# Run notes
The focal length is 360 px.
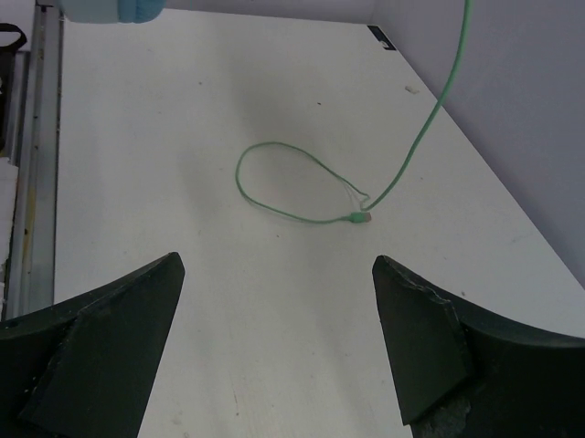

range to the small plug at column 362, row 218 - 20 in.
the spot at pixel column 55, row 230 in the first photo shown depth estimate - 16 in.
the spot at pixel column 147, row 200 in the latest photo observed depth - 18 in.
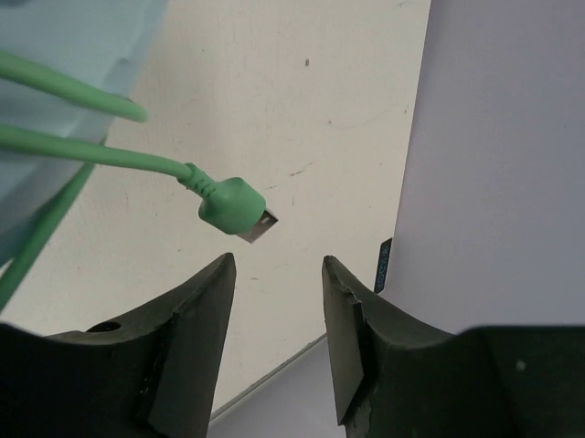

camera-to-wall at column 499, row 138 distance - 17 in.
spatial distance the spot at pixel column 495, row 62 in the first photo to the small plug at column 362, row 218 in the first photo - 16 in.
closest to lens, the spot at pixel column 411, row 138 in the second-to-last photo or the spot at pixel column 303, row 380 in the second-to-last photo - The spot at pixel column 303, row 380 in the second-to-last photo.
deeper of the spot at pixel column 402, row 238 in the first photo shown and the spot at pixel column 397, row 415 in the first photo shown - The spot at pixel column 402, row 238 in the first photo shown.
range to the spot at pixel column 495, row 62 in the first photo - 25 in.
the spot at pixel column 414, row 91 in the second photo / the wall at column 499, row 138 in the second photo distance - 5 in.
